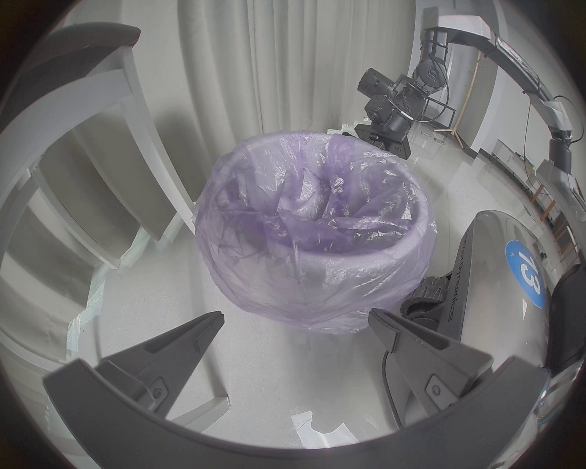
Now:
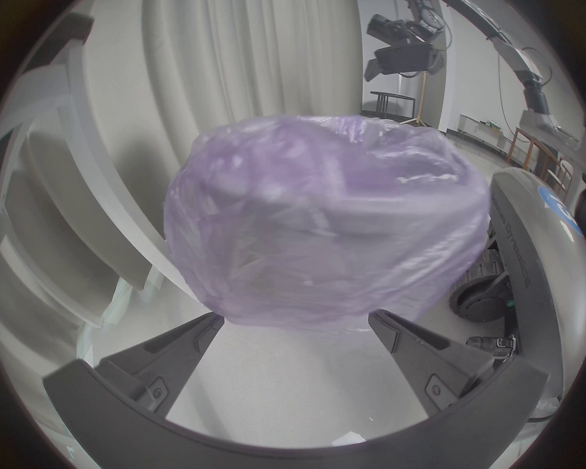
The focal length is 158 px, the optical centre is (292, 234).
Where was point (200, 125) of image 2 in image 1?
[228, 108]
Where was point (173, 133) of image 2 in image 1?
[203, 113]
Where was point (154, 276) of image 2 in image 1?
[170, 231]
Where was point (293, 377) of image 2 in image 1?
[260, 329]
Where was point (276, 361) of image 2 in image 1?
[252, 315]
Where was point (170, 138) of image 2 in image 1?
[199, 117]
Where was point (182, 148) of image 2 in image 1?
[209, 126]
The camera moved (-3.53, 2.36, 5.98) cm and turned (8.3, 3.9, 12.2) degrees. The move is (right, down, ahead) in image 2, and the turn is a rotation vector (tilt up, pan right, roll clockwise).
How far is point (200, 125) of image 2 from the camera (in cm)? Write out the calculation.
Match in image 1: (228, 108)
Lens distortion: too large to triangulate
Depth ≈ 29.5 cm
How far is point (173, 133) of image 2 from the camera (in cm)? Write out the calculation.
Match in image 1: (203, 113)
Lens distortion: too large to triangulate
Depth ≈ 27.1 cm
